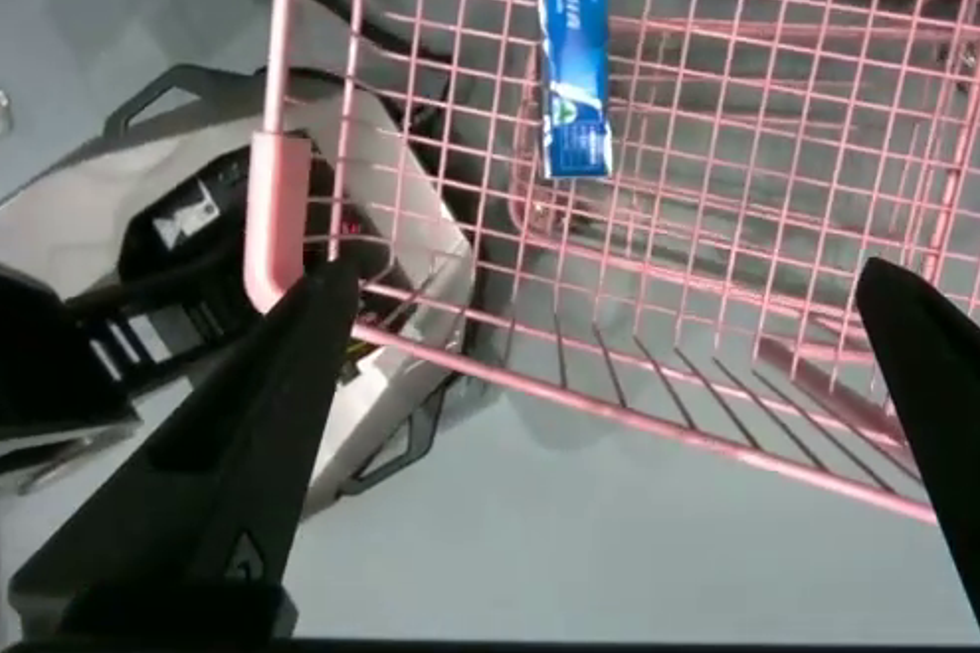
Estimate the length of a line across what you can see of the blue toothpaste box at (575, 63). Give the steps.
True size ≈ 3.2 cm
Endpoints: (546, 64), (607, 63)
Size in the image = √((607 − 546)² + (64 − 63)²) = 61 px
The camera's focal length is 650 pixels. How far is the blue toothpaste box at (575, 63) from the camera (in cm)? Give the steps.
Depth = focal length × true size / size in the image = 650 × 3.2 / 61 = 34.1 cm
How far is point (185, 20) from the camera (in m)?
1.004
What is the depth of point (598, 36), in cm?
32.8
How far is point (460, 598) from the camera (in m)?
1.052
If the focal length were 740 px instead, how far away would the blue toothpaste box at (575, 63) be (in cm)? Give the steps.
Depth = focal length × true size / size in the image = 740 × 3.2 / 61 = 38.8 cm
